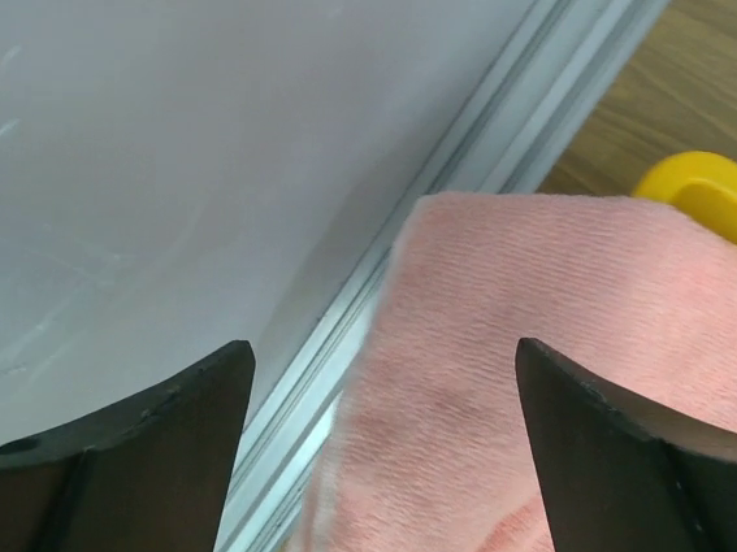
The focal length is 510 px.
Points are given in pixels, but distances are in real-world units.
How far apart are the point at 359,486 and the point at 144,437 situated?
0.111m

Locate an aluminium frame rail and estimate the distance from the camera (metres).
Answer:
(489,146), 0.281 metres

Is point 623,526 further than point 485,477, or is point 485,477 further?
point 485,477

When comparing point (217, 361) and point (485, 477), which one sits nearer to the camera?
point (217, 361)

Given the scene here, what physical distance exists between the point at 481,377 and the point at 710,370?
10.8 centimetres

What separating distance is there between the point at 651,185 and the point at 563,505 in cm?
12.7

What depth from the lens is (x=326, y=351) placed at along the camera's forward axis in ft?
1.003

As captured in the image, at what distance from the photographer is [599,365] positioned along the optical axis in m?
0.187

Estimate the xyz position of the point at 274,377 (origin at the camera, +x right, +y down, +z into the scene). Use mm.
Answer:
(-57, 61, 311)

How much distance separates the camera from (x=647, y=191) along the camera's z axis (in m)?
0.183

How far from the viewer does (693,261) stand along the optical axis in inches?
7.27

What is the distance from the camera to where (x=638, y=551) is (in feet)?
0.250

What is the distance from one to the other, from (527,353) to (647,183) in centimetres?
9.2

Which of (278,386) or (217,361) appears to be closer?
(217,361)

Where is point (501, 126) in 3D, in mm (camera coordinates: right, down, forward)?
(73, -83, 280)

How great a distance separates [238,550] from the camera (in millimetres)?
299

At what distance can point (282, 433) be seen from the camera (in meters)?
0.309

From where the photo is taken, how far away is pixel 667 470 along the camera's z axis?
0.068 m

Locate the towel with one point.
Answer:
[489, 314]
